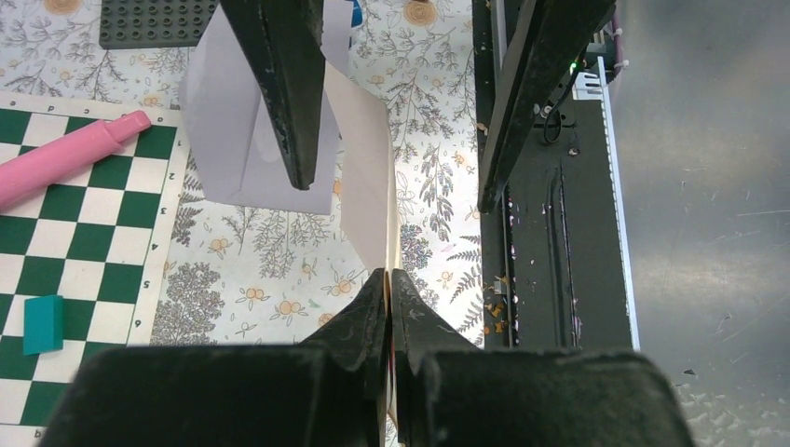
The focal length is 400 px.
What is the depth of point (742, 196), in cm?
45.2
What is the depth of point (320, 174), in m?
0.419
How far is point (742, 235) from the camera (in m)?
0.441
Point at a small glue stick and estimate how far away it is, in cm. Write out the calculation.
Position in the image: (80, 148)
Endpoints: (60, 138), (76, 169)
Apparent size = √((76 − 60)² + (169 − 138)²) = 35 px
Physical size ≈ 3.1 cm
Depth = focal length × physical size ÷ apparent size = 400 × 3.1 ÷ 35 = 35.4 cm
